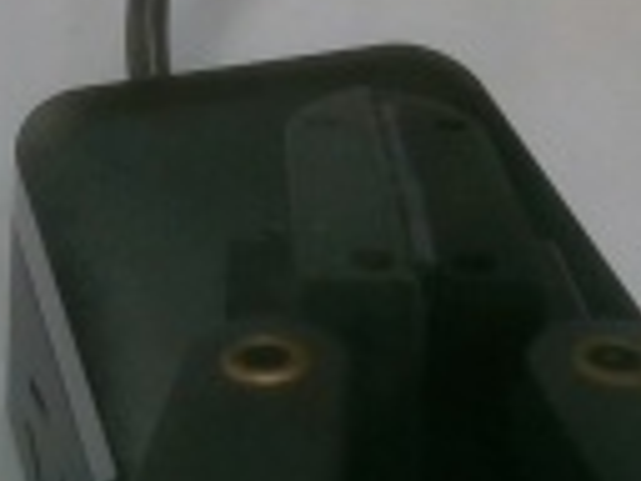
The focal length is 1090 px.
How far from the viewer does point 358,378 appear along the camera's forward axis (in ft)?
0.263

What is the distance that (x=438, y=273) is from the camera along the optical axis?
0.267 feet

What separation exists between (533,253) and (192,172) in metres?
0.038

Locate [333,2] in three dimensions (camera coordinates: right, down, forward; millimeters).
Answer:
(3, -52, 232)

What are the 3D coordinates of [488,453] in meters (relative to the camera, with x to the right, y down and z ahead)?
(0.012, 0.016, 0.083)

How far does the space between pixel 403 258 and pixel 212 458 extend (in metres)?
0.024

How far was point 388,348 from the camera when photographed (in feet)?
0.263

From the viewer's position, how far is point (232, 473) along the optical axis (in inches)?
2.53

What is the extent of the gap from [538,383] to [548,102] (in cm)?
16.3

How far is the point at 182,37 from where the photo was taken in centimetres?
21.5

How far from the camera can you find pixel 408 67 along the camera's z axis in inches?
5.08

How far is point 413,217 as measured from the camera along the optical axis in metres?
0.088

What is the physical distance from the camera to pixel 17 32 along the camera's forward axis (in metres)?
0.206

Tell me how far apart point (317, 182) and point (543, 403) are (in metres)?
0.029

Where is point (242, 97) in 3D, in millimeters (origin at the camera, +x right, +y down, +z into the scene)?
(-8, -15, 113)

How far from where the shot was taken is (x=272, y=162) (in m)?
0.106
